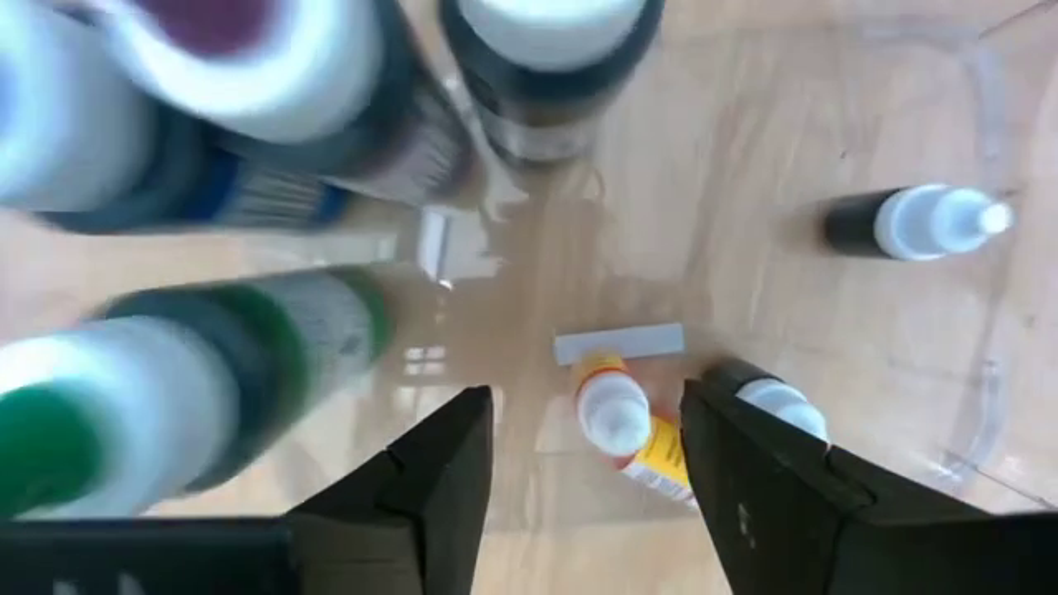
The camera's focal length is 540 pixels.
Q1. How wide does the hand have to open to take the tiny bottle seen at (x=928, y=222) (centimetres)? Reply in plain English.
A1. The width of the tiny bottle seen at (x=928, y=222) is 1.8 cm.

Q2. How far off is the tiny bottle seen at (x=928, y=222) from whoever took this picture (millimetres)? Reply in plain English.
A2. The distance from the camera to the tiny bottle seen at (x=928, y=222) is 121 mm.

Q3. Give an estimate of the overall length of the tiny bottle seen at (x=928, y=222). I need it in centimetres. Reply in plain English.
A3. Taking its longest dimension, the tiny bottle seen at (x=928, y=222) measures about 4.5 cm.

